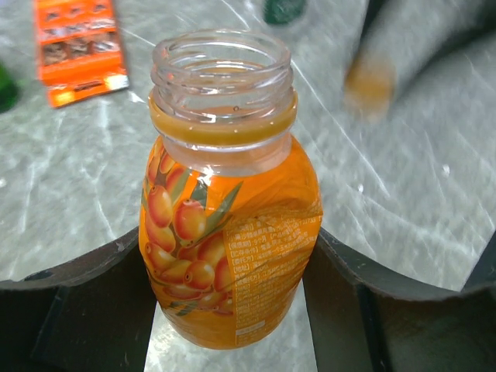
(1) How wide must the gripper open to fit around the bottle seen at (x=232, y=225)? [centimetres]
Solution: approx. 5.6 cm
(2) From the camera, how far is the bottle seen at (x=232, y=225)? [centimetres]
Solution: approx. 8.5 cm
